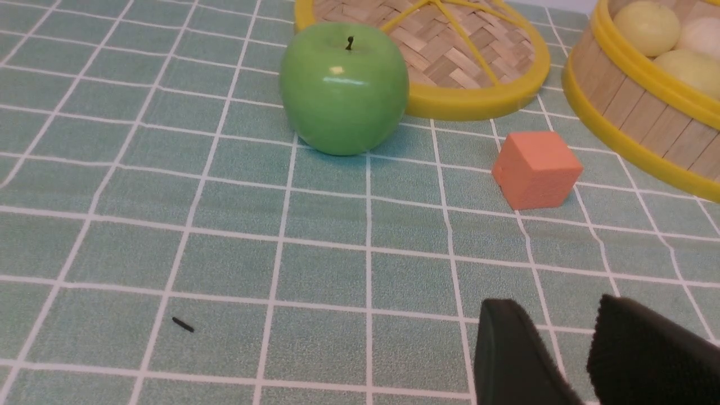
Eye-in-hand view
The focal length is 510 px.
**Question:** How wide does the hand have to open to take the orange block at column 538, row 167?
[a] 25 mm
[b] 56 mm
[c] 38 mm
**Answer:** [b] 56 mm

**Question:** What distance is the orange block at column 538, row 167 from the camera at?
[a] 307 mm
[b] 146 mm
**Answer:** [a] 307 mm

